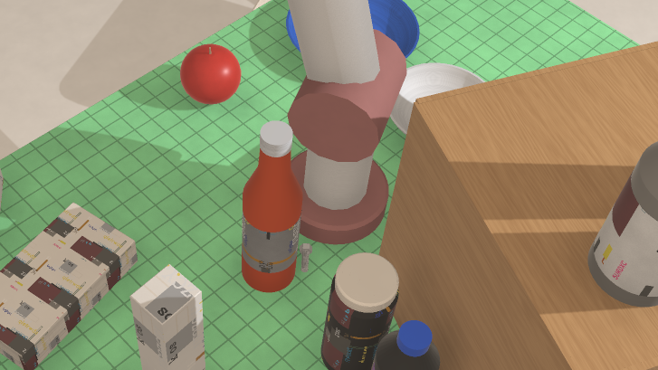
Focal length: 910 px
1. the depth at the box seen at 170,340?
775 mm
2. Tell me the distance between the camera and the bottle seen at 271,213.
887 mm
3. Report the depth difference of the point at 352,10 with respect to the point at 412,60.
-415 mm
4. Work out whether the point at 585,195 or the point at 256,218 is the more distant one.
The point at 256,218
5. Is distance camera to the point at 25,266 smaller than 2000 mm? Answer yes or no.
Yes
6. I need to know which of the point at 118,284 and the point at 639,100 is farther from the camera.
The point at 118,284
